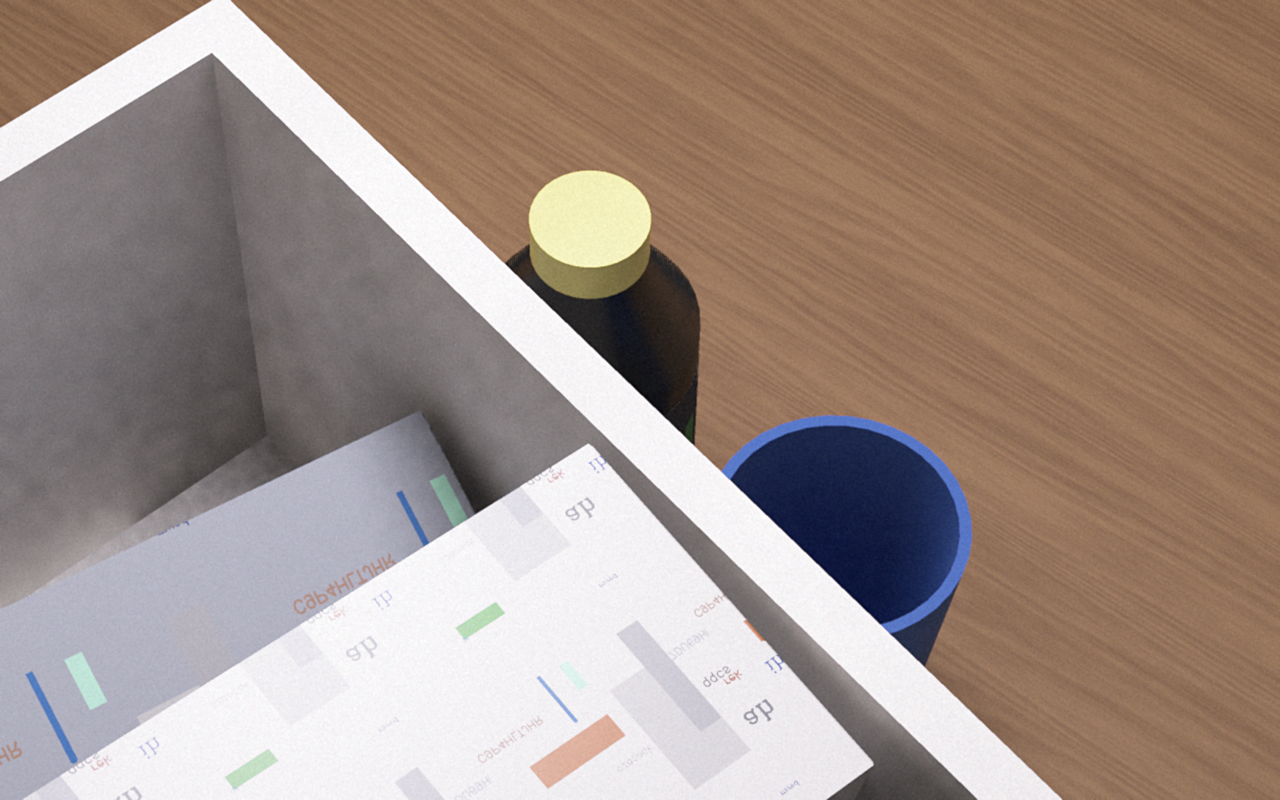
1. For this image, determine the depth of the spot at (89,644). [mm] Just the number.
739
2. how far away is the spot at (585,425) from the camera in this shot
[mm] Just the number.
730
3. Check if the spot at (627,526) is closer to camera than the spot at (941,568).
yes
4. How far off is the spot at (262,233) from whoever took this picture? [mm] Just the number.
831
5. Quick sanity check: the spot at (898,426) more than 1200 mm out from the camera?
no
6. Please report the distance between the lens and the spot at (752,681). [mm] Just the number.
694
